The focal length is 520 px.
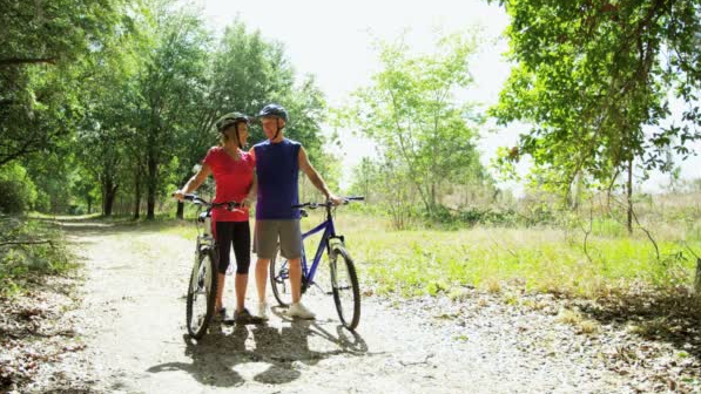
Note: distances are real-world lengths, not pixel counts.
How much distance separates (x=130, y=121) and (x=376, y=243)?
62.9 ft

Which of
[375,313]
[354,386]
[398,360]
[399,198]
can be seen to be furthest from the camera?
[399,198]

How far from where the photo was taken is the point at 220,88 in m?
28.4

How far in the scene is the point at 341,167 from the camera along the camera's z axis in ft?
149

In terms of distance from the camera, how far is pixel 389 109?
24354 millimetres

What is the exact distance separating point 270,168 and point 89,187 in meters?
61.4

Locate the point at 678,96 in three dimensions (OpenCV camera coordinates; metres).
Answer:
(4.19, -1.28, 6.65)

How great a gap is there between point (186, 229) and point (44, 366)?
1706 centimetres

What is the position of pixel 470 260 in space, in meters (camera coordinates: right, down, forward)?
(2.19, 1.17, 9.50)

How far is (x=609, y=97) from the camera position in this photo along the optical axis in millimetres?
6515

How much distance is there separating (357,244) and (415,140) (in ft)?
44.5

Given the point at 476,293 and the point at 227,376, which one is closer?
the point at 227,376

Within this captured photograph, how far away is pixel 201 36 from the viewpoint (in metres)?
28.3

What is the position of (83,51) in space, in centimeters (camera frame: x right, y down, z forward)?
(-467, -256, 905)

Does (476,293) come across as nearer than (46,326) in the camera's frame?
No

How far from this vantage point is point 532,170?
8251mm

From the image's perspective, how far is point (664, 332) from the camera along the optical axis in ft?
15.8

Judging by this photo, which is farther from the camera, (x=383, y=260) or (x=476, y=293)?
(x=383, y=260)

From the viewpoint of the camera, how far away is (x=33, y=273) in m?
8.21

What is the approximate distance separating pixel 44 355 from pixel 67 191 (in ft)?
204

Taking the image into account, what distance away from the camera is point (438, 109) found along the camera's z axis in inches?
994

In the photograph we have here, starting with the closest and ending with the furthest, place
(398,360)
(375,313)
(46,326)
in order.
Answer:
1. (398,360)
2. (46,326)
3. (375,313)

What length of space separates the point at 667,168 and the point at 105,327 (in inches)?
273
